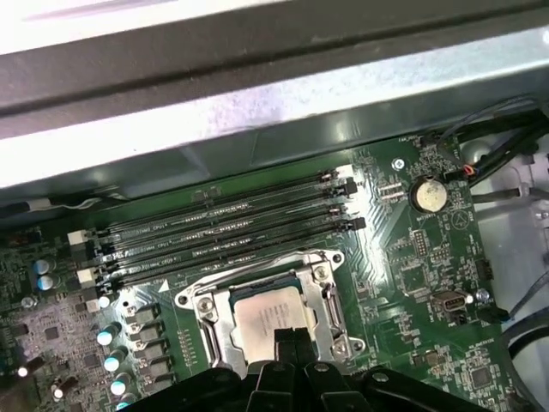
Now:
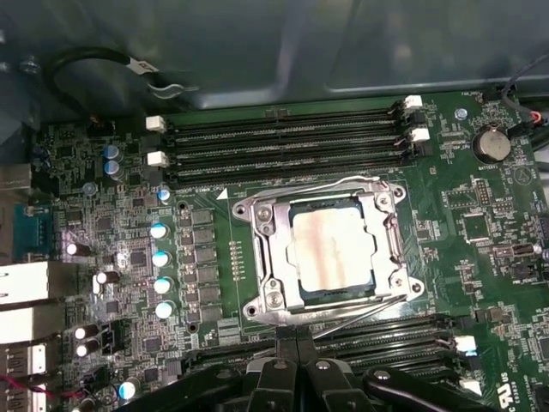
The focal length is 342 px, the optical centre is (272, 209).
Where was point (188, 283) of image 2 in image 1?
[144, 375]
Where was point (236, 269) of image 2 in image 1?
[187, 356]
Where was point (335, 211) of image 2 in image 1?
[274, 292]
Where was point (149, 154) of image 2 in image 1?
[79, 272]
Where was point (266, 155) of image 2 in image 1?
[200, 245]
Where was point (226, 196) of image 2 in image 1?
[167, 288]
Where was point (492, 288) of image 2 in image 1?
[429, 334]
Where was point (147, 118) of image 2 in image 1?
[69, 235]
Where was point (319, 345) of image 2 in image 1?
out of view
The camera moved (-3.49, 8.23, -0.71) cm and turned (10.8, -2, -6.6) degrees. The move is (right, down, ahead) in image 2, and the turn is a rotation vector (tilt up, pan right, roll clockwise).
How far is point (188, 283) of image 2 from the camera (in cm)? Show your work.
Same point in image 1: (144, 375)
Lens distortion: small
Corrected for the turn = (144, 375) rotated by (-10.8, 2, 6.6) degrees = (120, 443)
Disparity in y = 443 − 283 = 160 px
Pixels from centre = 443 − 209 = 234 px
Depth = (focal length × move down − pixels from centre × move ahead) / disparity = (342 × 8.23 − 234 × (-0.71)) / 160 = (2814.66 − (-166.14)) / 160 = 2980.8 / 160 = 18.6 cm
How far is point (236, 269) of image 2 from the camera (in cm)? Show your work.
Same point in image 1: (187, 356)
Lens distortion: small
Corrected for the turn = (187, 356) rotated by (-10.8, 2, 6.6) degrees = (170, 426)
Disparity in y = 426 − 269 = 157 px
Pixels from centre = 426 − 209 = 217 px
Depth = (focal length × move down − pixels from centre × move ahead) / disparity = (342 × 8.23 − 217 × (-0.71)) / 157 = (2814.66 − (-154.07)) / 157 = 2968.73 / 157 = 18.9 cm
